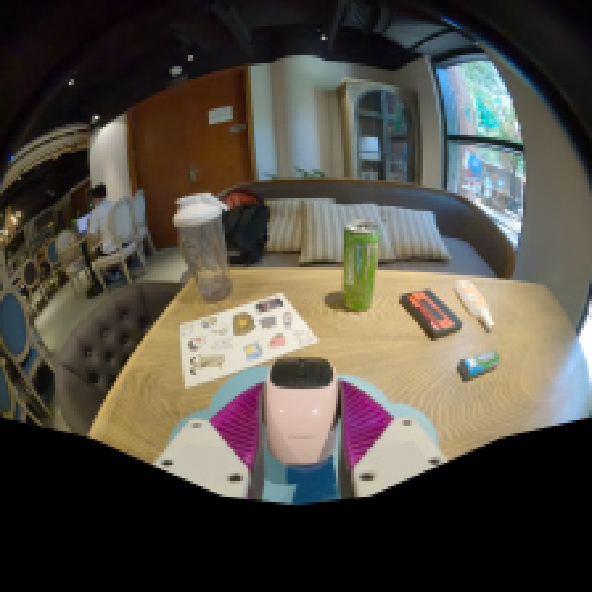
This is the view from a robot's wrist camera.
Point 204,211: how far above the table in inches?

7.3 inches

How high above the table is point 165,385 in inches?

0.0 inches

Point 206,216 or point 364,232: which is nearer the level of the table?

point 364,232

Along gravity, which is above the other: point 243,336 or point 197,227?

point 197,227

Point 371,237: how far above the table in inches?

5.5 inches

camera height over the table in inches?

10.3 inches

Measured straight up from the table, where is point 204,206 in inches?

7.6 inches

